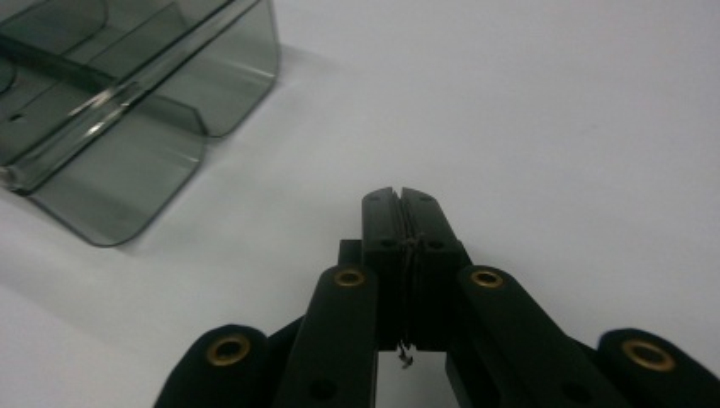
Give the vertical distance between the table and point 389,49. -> 0 inches
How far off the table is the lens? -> 5 inches
